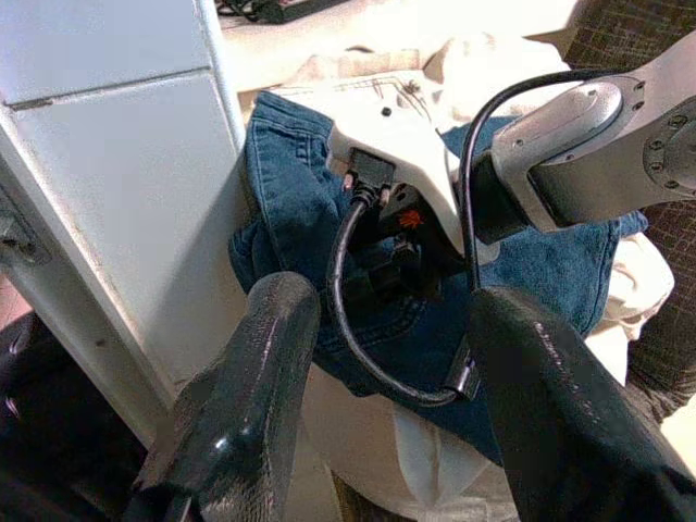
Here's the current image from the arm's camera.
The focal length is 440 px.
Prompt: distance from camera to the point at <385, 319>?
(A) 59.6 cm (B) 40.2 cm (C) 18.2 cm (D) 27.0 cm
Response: (D) 27.0 cm

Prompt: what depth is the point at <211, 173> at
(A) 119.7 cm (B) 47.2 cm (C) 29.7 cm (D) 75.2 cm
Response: (C) 29.7 cm

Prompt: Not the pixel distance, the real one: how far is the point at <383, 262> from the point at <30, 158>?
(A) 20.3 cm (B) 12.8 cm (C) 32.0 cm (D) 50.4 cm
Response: (A) 20.3 cm

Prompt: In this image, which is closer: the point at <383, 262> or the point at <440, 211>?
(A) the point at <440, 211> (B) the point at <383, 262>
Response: (A) the point at <440, 211>

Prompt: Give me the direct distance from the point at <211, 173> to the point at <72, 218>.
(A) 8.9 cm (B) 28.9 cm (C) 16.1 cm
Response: (A) 8.9 cm

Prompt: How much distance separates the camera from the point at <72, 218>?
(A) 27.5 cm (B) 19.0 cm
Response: (A) 27.5 cm

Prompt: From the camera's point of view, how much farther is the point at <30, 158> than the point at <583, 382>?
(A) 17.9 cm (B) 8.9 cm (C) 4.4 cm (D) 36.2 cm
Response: (A) 17.9 cm

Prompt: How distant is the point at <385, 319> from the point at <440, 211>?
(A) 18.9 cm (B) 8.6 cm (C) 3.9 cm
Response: (B) 8.6 cm

